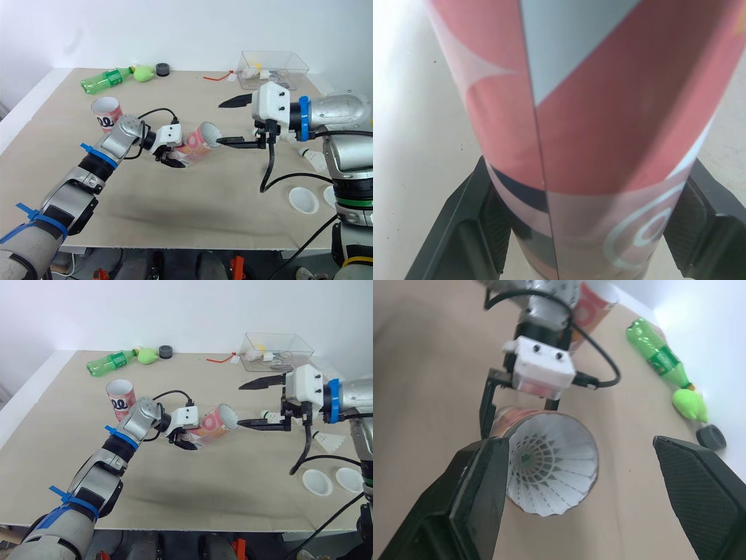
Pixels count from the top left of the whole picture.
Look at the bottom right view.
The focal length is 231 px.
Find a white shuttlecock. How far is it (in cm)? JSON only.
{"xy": [548, 466], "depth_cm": 17.5}
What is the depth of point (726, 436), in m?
0.56
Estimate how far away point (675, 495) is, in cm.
8.7
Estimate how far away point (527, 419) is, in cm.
14.9
